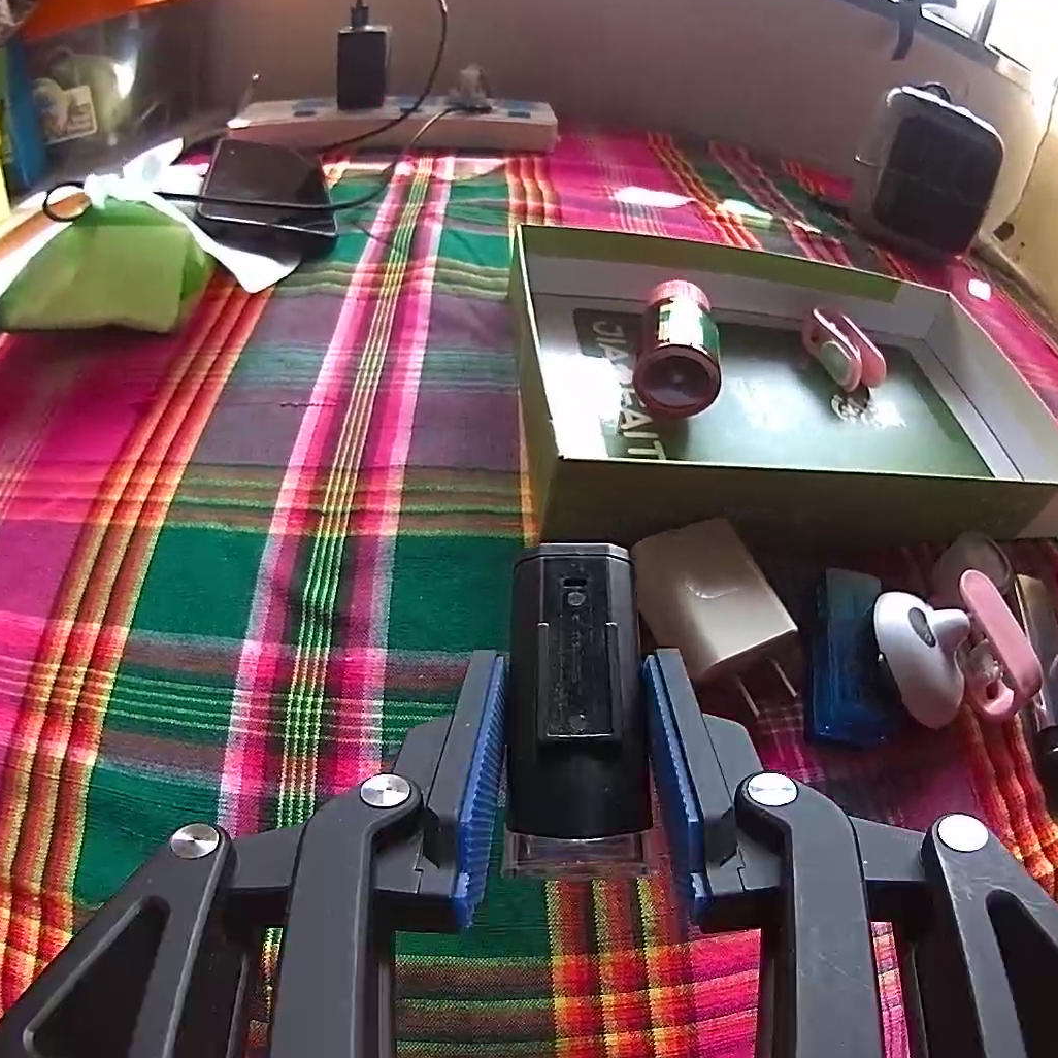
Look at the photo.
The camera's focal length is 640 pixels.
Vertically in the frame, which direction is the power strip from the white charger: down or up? up
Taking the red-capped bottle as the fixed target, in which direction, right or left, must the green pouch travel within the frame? right
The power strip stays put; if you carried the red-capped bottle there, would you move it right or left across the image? left
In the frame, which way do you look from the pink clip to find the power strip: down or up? up
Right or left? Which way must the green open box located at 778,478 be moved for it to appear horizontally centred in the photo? left
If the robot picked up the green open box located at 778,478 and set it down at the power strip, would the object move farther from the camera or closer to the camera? farther
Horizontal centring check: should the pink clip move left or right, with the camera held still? left
